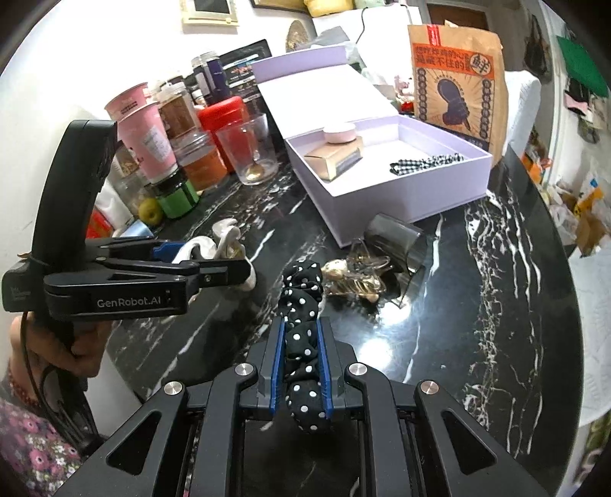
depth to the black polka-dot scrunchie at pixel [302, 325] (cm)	11.1
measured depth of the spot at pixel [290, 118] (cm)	36.0
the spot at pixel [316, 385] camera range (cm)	9.7
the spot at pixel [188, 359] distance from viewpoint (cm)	18.3
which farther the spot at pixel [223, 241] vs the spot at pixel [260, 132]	spot at pixel [260, 132]
